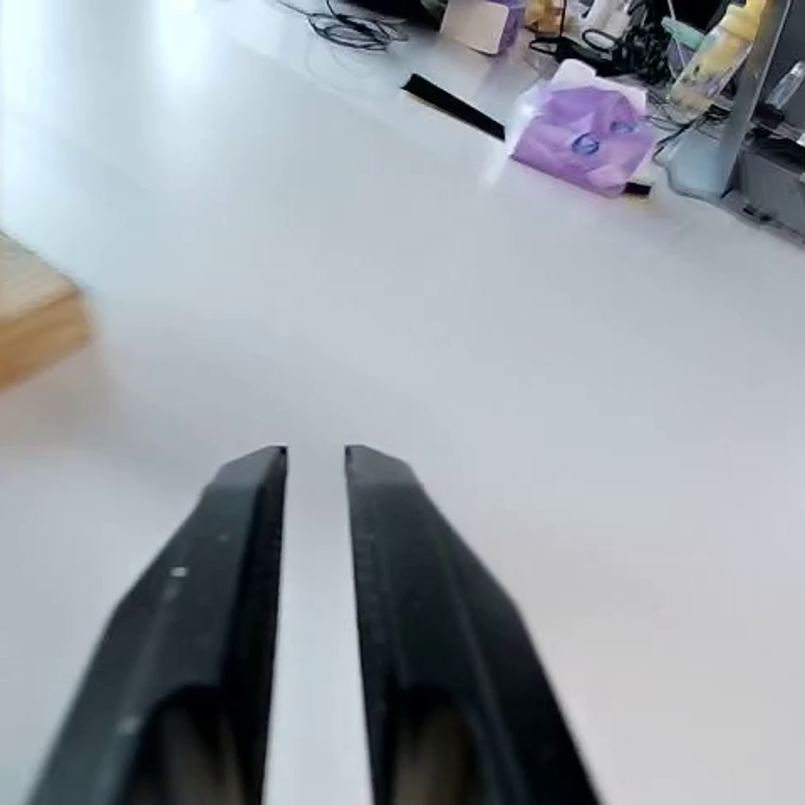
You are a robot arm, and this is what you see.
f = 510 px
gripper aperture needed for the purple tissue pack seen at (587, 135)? I'd estimate 115 millimetres.
